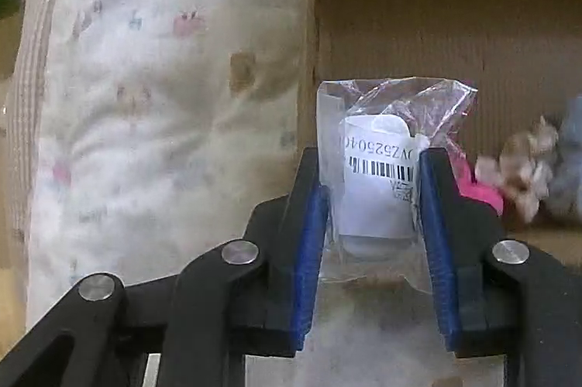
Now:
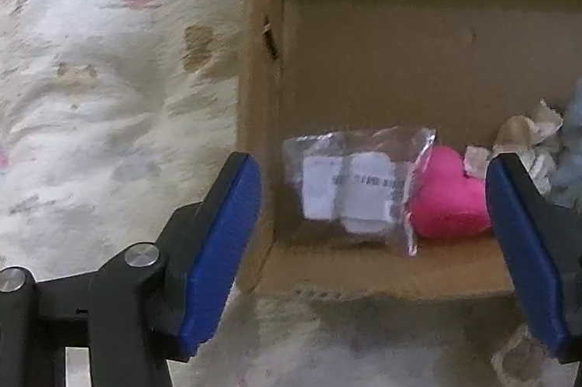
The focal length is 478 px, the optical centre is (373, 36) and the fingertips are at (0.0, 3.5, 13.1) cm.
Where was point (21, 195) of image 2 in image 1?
[88, 205]
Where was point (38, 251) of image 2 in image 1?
[107, 254]
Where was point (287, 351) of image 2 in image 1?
[327, 329]
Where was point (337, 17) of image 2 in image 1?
[364, 46]
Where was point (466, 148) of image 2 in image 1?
[476, 160]
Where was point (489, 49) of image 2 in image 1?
[498, 71]
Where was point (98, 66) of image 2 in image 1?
[152, 89]
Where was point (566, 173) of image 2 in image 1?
[562, 181]
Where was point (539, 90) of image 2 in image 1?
[541, 107]
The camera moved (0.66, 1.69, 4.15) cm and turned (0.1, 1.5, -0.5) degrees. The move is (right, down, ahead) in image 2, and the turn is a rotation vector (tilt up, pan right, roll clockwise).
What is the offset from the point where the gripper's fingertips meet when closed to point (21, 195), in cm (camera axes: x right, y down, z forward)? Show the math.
Same point in image 1: (88, 205)
Lens distortion: too large to triangulate
Estimated depth ≈ 18.5 cm
Right of the camera ≈ -18.0 cm
Down from the camera ≈ 8.1 cm
Offset = (right, down, depth) - fingertips = (-18.0, 8.1, 18.5) - (0.0, 3.5, 13.1) = (-18.0, 4.6, 5.4) cm
If I closed now, would that point be between the fingertips? no
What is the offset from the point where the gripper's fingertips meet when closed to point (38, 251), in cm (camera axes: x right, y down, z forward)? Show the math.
Same point in image 1: (107, 254)
Lens distortion: too large to triangulate
Estimated depth ≈ 17.2 cm
Right of the camera ≈ -16.2 cm
Down from the camera ≈ 10.4 cm
Offset = (right, down, depth) - fingertips = (-16.2, 10.4, 17.2) - (0.0, 3.5, 13.1) = (-16.2, 6.9, 4.1) cm
If I closed now, would that point be between the fingertips? no
